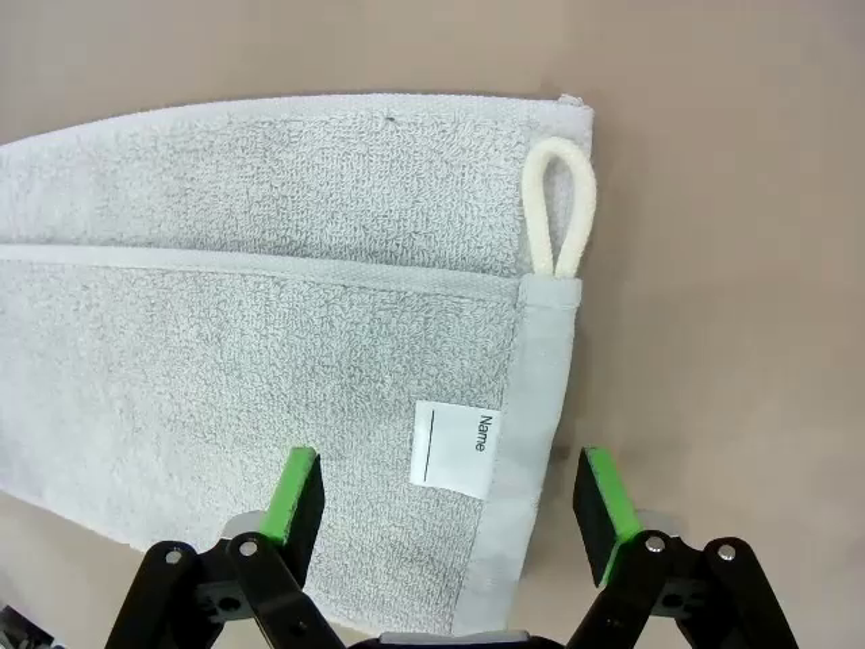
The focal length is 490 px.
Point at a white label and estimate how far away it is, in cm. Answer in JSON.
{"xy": [454, 442], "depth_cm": 16.0}
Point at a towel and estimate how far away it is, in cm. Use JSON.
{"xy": [241, 280], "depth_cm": 15.0}
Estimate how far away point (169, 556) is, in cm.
8.7
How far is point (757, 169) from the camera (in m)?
0.115
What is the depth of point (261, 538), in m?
0.096
